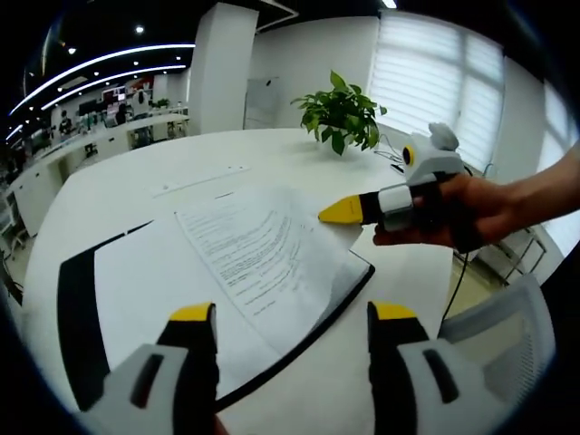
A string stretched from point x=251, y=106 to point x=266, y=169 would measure 3.28m.
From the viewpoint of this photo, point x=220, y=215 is 0.33m away.
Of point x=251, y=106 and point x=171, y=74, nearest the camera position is point x=251, y=106.
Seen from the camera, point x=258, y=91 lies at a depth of 2.87m.
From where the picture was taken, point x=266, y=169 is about 0.56m away.
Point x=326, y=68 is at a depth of 2.08m.
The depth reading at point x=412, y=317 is 0.08m.
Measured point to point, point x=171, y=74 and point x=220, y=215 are 7.94m apart.
